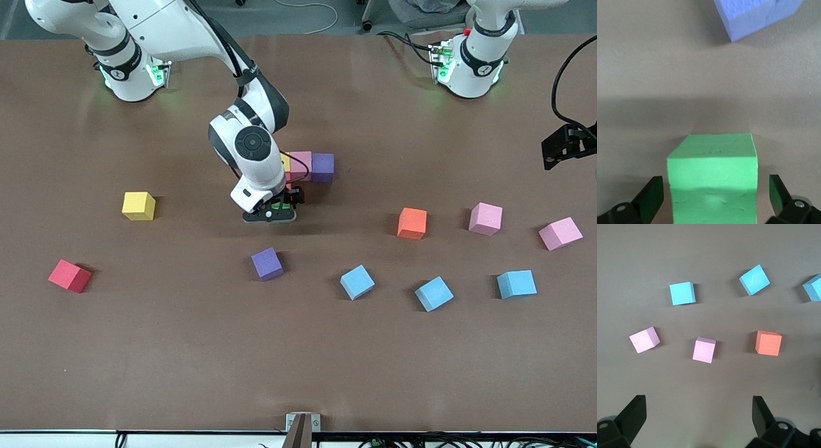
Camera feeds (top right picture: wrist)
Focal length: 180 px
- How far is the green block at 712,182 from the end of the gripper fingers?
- Distance is 4.6 centimeters.
